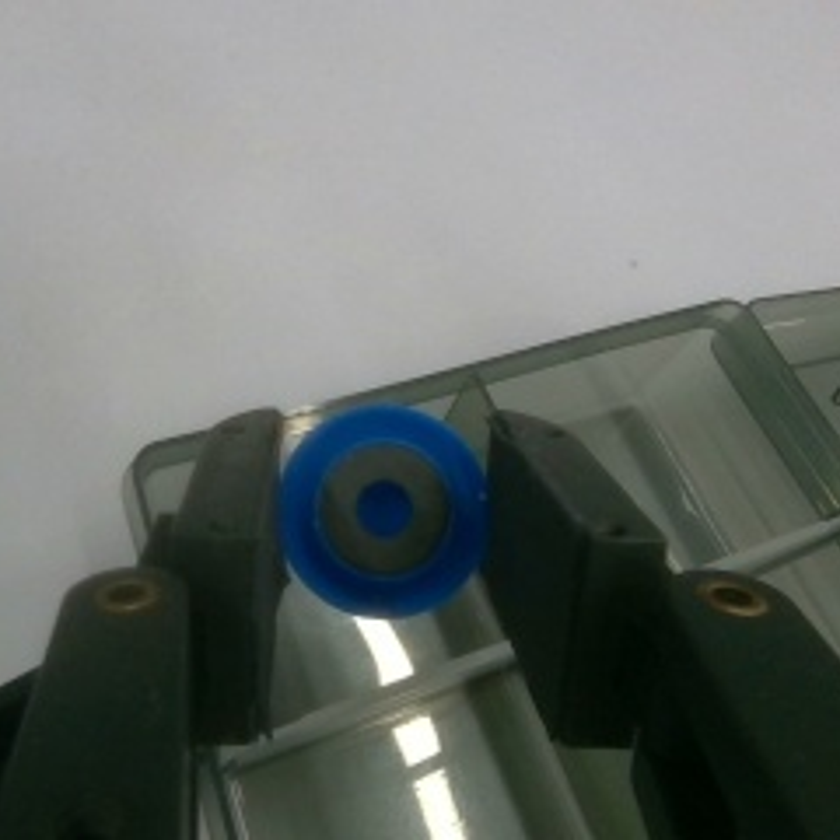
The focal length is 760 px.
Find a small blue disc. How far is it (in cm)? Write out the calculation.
Location: (362, 516)
Endpoints: (383, 407), (383, 614)
Apparent span = 614 - 407 = 207 px
Real span: about 2.3 cm
Depth = focal length * real span / apparent span = 760 * 2.3 / 207 = 8.4 cm
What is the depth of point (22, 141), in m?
0.21
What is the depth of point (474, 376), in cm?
14.2
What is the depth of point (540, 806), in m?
0.14
